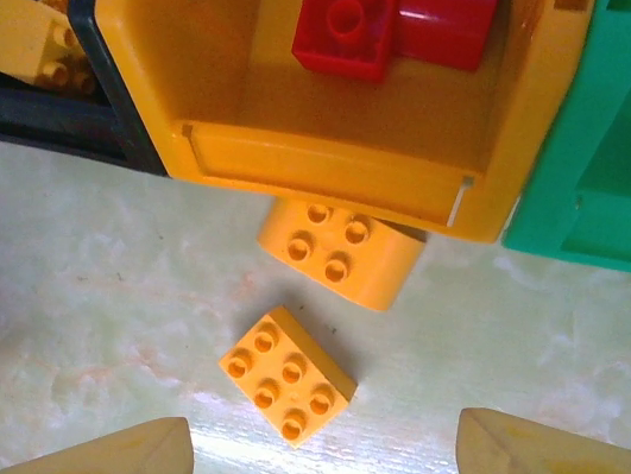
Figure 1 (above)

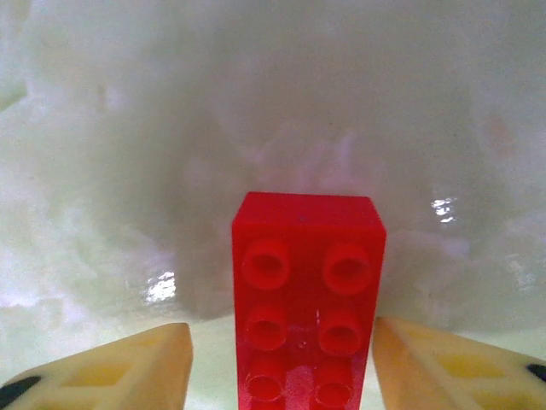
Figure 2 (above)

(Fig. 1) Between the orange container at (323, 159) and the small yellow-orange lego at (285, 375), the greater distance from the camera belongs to the small yellow-orange lego.
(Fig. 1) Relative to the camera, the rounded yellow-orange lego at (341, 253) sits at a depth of 0.173 meters.
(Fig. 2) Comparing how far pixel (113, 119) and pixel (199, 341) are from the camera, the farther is pixel (199, 341).
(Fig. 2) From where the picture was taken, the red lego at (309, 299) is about 0.073 meters away.
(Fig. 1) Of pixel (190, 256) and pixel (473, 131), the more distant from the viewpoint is pixel (190, 256).
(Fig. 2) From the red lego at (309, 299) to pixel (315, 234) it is 0.016 meters.
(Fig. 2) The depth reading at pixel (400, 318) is 0.095 meters.
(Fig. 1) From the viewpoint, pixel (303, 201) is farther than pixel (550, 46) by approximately 0.078 meters.
